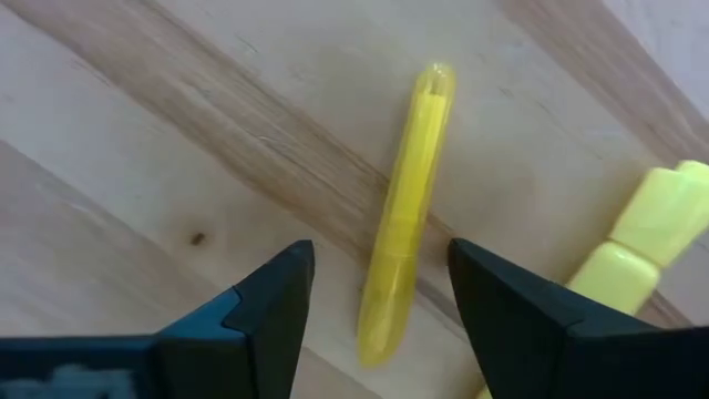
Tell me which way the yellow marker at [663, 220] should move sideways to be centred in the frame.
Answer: left
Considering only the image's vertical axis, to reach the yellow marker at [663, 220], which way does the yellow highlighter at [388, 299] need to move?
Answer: up
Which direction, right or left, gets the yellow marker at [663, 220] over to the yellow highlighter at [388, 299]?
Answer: left
